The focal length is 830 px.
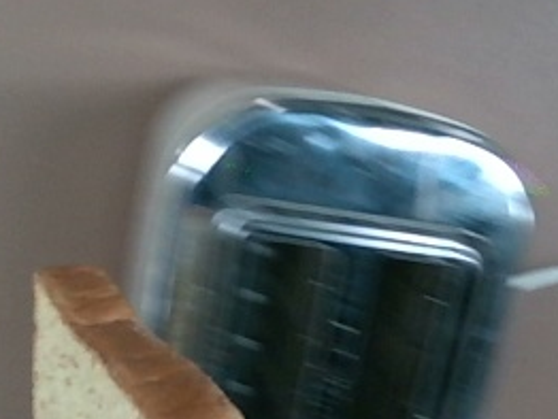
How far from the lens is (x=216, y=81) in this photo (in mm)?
484

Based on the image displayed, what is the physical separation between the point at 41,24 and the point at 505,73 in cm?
27.4

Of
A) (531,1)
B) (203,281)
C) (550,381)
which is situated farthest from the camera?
(550,381)

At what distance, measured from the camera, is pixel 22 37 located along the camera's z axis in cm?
46.2

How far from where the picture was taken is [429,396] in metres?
0.357

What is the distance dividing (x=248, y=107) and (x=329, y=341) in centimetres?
10.9

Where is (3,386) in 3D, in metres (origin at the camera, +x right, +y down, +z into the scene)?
(-0.168, 0.107, 0.491)

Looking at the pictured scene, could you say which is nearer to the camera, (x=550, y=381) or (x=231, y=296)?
(x=231, y=296)

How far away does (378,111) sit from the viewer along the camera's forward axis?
32.8cm

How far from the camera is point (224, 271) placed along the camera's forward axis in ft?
1.067

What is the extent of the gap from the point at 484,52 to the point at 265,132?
24.6 cm

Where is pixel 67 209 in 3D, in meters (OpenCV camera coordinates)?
(-0.123, 0.001, 0.482)

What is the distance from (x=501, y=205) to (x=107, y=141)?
0.776 ft

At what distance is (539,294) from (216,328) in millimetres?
300

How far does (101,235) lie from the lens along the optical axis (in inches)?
19.19

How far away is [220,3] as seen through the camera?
0.480m

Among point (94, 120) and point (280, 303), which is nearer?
point (280, 303)

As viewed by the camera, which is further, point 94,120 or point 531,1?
point 531,1

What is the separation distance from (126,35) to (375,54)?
145 millimetres

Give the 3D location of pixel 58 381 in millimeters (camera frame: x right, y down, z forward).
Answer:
(-55, 43, 200)

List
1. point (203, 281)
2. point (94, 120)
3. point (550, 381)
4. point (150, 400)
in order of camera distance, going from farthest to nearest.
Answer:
point (550, 381), point (94, 120), point (203, 281), point (150, 400)

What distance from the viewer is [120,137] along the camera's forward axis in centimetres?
48.1

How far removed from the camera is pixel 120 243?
1.608 feet
